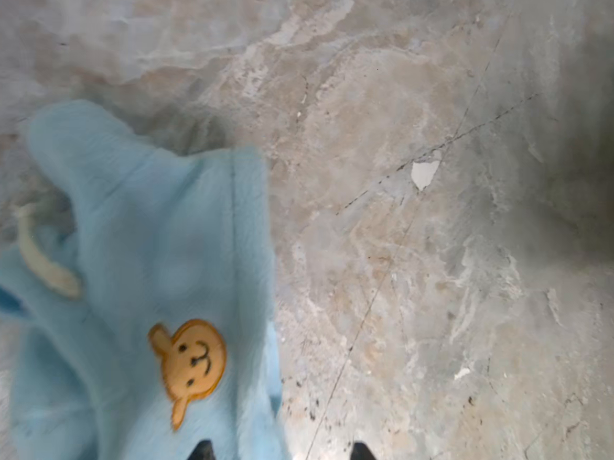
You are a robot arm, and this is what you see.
**The spot at pixel column 29, row 156 or the spot at pixel column 330, row 53, which one's closer?**
the spot at pixel column 29, row 156

**In three-dimensional space, how far apart are the spot at pixel column 29, row 156 and the spot at pixel column 415, row 366? No need to be exact.**
22 cm

**I'm checking: the spot at pixel column 395, row 311 further than 38 cm from the camera? (yes/no)**
no

**how far apart the spot at pixel column 330, row 53 and the spot at pixel column 395, row 311
No need to be exact.**
14 cm

**Is the spot at pixel column 272, row 185 less than 14 cm away from where the picture was taken? (yes/no)**
no

